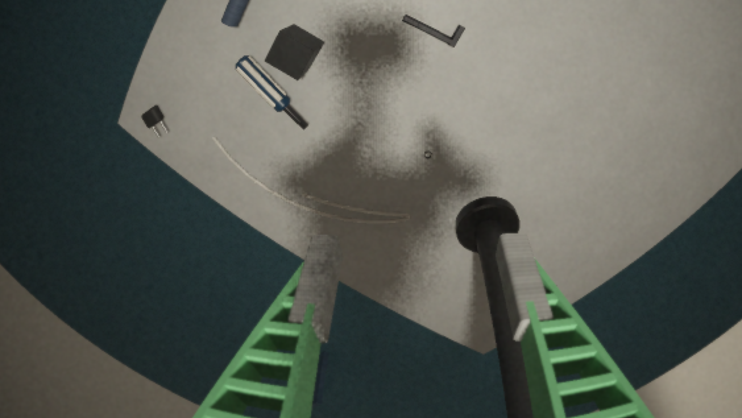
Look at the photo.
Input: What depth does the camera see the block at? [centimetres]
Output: 31.1
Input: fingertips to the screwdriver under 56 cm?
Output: Yes
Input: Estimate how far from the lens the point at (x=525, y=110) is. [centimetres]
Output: 40.0
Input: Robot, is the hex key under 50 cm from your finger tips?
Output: Yes
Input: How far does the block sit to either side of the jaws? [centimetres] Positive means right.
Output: -11.6
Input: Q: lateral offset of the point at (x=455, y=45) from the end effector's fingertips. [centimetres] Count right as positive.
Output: 4.3
